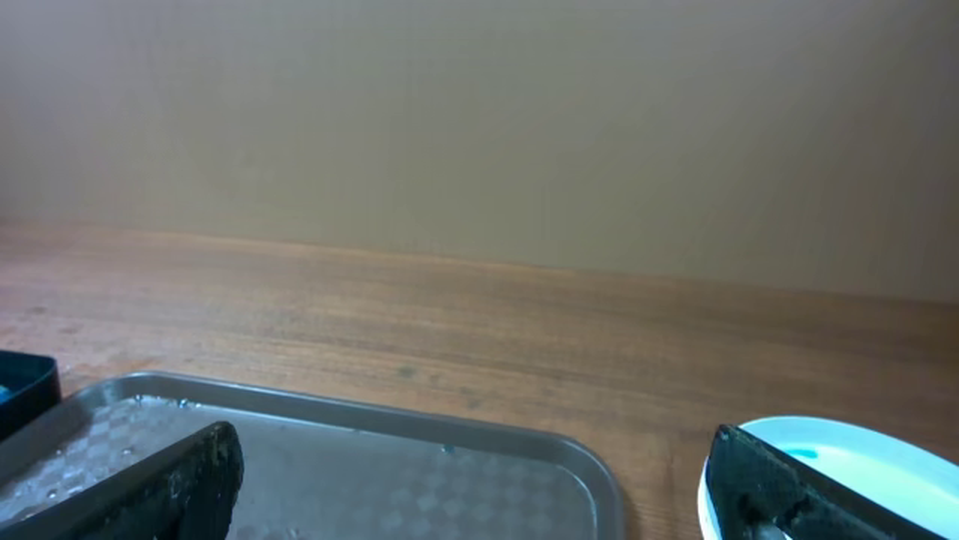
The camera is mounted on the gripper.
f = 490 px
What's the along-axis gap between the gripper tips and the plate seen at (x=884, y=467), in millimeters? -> 160 mm
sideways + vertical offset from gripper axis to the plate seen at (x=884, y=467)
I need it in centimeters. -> right 26.4 cm, down 17.5 cm
